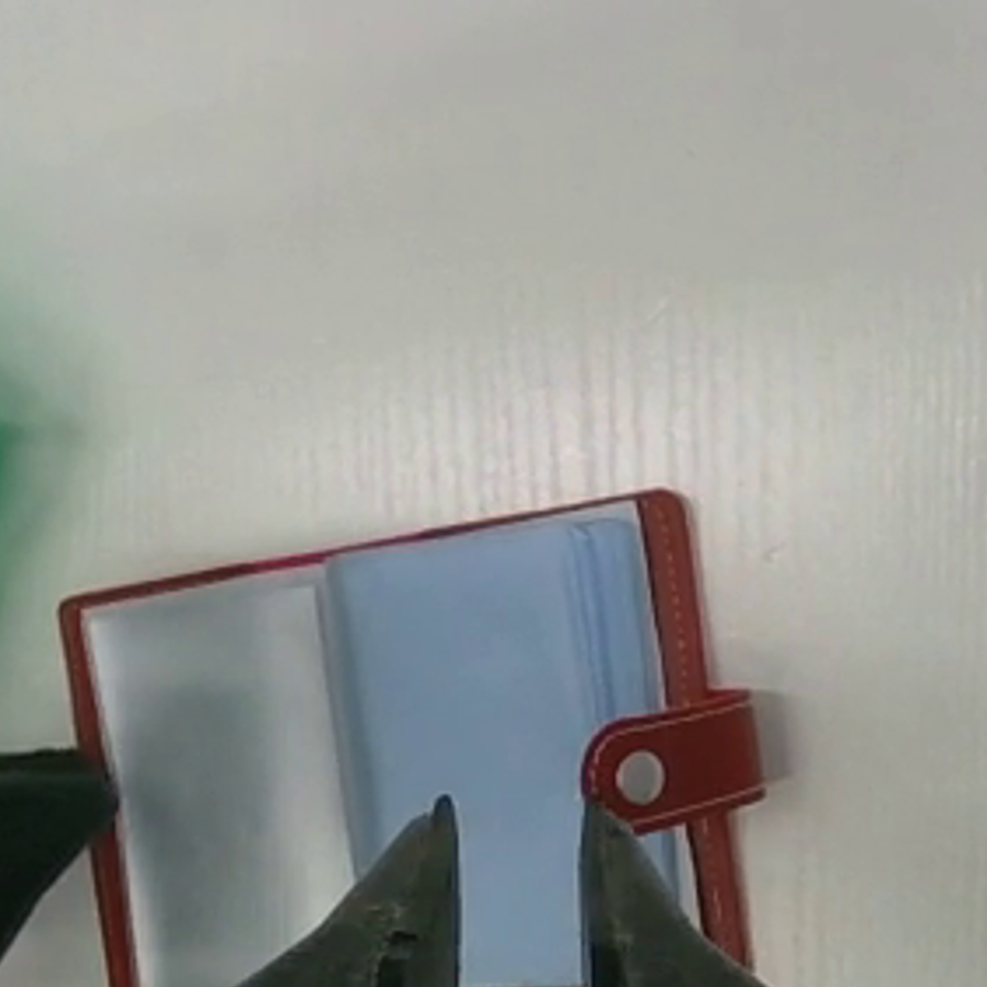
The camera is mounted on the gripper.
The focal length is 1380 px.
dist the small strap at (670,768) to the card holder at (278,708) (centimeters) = 10.9
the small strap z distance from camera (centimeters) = 25.1
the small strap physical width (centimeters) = 2.0
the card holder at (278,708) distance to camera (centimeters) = 31.8
